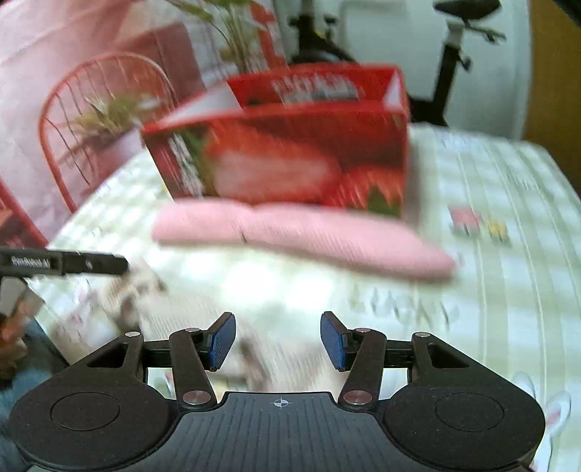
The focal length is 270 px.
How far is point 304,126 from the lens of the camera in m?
0.229

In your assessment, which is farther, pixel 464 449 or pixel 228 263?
pixel 228 263

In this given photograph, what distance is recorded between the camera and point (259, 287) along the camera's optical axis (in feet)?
0.825

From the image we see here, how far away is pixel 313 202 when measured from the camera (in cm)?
28.8

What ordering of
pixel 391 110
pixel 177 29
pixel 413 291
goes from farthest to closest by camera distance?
pixel 177 29 → pixel 413 291 → pixel 391 110

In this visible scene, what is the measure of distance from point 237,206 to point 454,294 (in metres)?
0.235

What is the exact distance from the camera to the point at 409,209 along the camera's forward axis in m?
0.289

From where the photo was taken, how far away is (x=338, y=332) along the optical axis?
9.9cm

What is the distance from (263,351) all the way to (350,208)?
16.5cm

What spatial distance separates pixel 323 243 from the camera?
9.71 inches

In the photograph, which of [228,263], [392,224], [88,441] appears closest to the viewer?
[88,441]

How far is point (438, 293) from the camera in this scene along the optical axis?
0.206 meters

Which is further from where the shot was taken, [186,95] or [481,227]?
[186,95]

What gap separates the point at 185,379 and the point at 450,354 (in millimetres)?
80

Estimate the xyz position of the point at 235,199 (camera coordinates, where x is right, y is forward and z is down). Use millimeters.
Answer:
(-67, 326, -45)

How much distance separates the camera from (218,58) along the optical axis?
2.437ft

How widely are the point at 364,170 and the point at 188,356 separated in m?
0.217

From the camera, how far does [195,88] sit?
734 mm

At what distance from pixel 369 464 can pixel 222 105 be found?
495 mm

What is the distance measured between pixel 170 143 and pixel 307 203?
17.9 cm

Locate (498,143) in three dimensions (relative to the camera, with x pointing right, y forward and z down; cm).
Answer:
(40.0, 38.9, -18.5)

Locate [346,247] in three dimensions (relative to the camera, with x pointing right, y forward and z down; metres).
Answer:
(0.049, 0.237, 0.010)

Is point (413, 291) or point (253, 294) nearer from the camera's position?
point (413, 291)
